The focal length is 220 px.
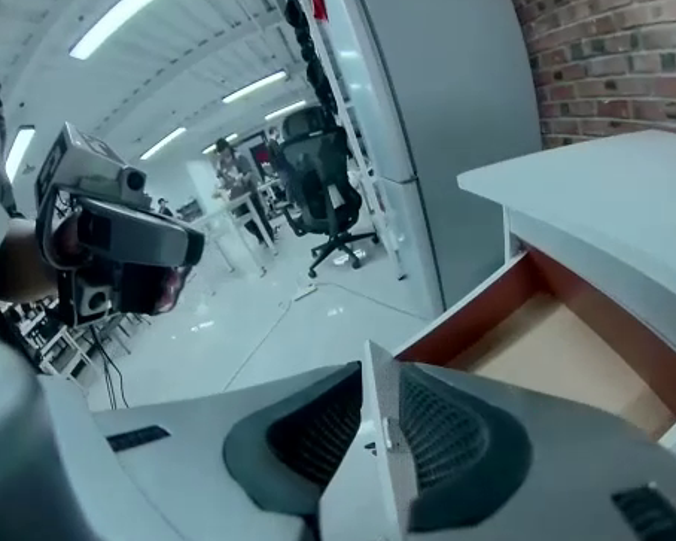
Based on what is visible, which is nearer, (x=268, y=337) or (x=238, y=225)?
(x=268, y=337)

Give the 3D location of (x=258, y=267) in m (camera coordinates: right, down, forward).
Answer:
(-0.799, -0.023, 2.248)

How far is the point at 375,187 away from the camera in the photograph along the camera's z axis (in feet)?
3.64

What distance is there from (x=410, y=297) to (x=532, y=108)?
107.0 centimetres

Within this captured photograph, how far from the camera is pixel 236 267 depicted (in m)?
2.70

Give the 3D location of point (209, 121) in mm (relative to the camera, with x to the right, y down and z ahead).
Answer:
(-2486, -2649, 3462)

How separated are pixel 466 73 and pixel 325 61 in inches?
27.90

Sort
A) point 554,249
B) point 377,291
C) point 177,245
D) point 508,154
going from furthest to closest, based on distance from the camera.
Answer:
point 377,291, point 508,154, point 554,249, point 177,245

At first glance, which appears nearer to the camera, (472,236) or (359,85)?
(359,85)

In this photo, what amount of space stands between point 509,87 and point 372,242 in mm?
1512

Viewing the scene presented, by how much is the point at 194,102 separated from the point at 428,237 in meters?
4.47

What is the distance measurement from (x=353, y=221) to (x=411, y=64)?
3.996ft

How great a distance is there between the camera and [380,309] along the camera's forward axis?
1.26 metres

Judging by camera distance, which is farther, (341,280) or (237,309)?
(237,309)

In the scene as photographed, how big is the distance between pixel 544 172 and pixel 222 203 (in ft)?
7.48

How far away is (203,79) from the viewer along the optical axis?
2.50 metres

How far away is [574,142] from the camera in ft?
1.39

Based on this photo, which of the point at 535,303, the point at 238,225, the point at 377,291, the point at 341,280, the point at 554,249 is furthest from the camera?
the point at 238,225

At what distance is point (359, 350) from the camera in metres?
1.09

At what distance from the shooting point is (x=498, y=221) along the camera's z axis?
0.67m

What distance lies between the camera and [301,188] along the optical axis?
144.3 centimetres

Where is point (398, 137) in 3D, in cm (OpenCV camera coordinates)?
(15.8, -36.6, 54.0)

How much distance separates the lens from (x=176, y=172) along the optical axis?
372.1 centimetres
